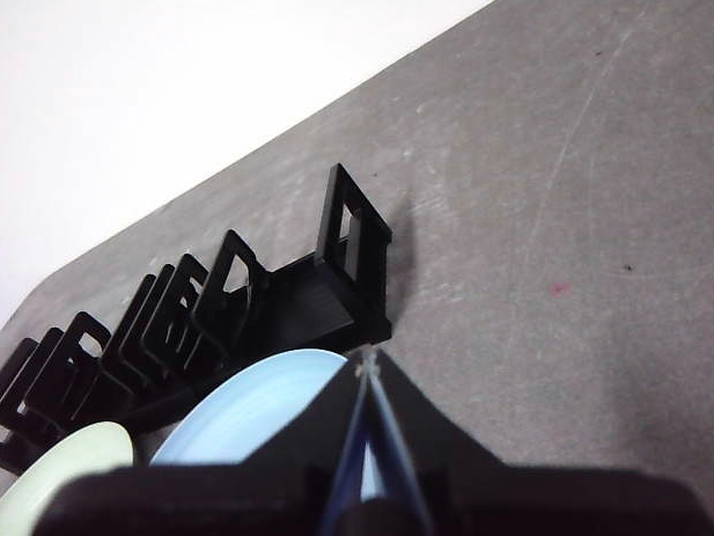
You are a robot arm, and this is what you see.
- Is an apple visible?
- Nope.
